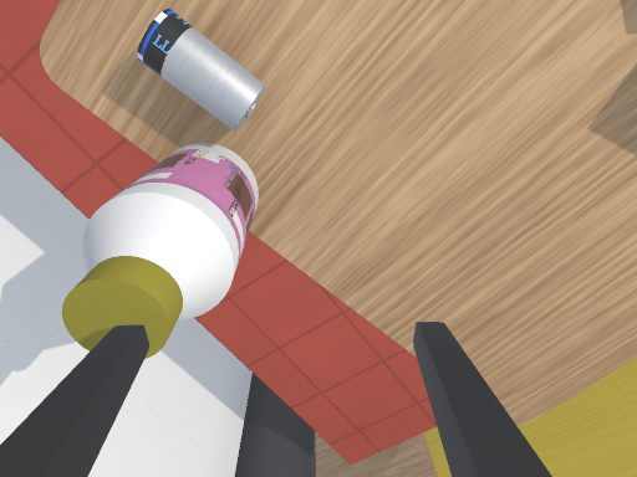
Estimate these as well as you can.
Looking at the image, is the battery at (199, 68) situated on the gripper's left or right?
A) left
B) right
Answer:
A
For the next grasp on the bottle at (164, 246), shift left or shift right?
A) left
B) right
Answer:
A
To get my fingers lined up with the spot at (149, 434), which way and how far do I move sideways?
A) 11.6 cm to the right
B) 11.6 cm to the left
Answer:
B
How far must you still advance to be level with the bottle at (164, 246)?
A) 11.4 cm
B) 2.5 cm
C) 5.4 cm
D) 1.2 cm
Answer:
B
